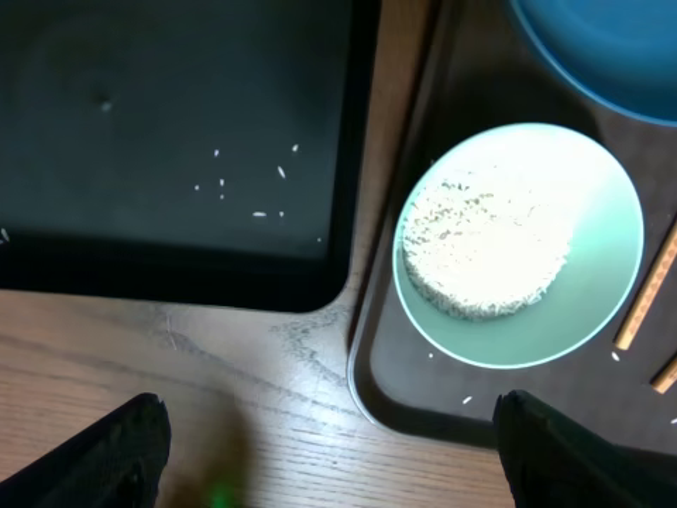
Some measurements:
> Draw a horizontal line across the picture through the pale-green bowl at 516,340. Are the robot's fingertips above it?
no
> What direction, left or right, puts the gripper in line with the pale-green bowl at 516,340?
right
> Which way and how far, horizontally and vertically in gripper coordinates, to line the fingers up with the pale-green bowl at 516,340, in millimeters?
right 103 mm; down 78 mm
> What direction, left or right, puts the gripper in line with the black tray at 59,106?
left
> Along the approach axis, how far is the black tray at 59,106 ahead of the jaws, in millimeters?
175 mm
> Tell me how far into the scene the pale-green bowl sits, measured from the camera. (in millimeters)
247 mm
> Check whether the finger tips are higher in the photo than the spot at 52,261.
no
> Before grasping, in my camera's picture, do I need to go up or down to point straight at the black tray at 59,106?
up
